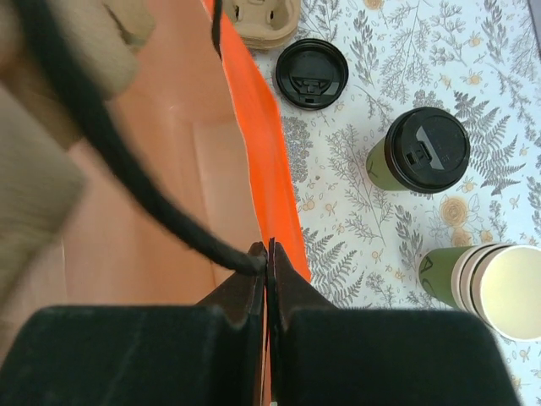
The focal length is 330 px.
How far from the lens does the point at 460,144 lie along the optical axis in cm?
33.6

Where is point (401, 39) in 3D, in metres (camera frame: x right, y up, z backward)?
(0.185, 0.237, -0.467)

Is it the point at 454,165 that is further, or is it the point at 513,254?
the point at 454,165

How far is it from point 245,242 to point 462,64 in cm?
43.3

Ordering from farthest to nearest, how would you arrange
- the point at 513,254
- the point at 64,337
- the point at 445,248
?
the point at 445,248, the point at 513,254, the point at 64,337

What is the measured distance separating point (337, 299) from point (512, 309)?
189 mm

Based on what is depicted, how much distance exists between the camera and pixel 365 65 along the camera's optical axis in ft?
1.505

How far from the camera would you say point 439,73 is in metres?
0.468

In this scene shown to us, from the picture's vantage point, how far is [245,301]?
0.271 feet

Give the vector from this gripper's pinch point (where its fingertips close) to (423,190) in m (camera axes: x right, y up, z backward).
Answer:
(0.158, 0.035, -0.190)

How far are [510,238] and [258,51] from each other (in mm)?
435

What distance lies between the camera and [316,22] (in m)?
0.457

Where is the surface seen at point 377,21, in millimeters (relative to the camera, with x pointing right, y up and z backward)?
(151, 262, -465)

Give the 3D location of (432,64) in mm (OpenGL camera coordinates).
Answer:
(230, 202, -468)

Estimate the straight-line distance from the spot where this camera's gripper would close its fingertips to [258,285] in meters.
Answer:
0.055

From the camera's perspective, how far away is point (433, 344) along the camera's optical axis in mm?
32

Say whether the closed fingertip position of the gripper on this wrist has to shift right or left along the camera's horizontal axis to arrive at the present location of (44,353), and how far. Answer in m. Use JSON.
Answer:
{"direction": "left", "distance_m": 0.020}

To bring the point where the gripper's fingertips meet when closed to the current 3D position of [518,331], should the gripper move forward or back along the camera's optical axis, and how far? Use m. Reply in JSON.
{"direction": "forward", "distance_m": 0.153}

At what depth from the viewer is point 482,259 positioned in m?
0.318

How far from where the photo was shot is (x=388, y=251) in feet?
1.450

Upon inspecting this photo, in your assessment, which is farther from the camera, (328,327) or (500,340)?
(500,340)

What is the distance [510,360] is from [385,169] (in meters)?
0.333

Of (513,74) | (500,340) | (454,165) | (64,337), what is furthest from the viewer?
(513,74)

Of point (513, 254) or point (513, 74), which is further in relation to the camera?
point (513, 74)

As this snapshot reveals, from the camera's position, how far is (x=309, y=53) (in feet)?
1.433

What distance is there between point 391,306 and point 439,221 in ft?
0.439
